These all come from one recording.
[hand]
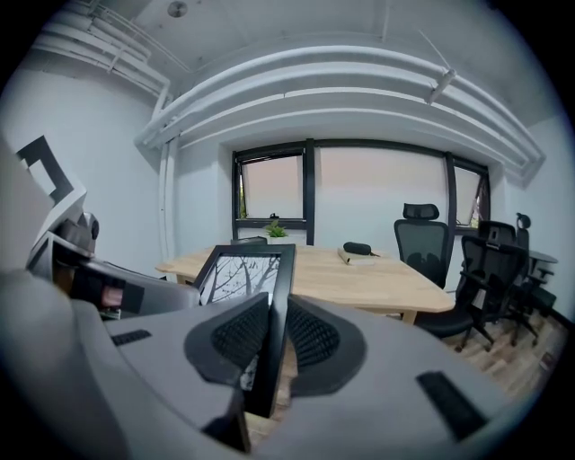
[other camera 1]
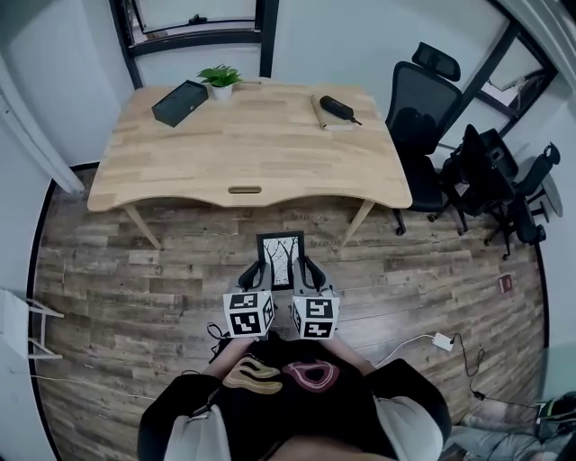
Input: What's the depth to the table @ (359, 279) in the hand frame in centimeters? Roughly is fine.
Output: Somewhere near 48 cm.
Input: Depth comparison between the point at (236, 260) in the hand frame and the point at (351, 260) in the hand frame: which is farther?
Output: The point at (351, 260) in the hand frame lies farther out.
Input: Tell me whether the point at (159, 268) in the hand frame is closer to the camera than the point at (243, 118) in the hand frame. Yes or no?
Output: yes
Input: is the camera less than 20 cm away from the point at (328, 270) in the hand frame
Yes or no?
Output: no
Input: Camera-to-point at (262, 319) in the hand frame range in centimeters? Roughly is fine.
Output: Estimated at 10 cm.
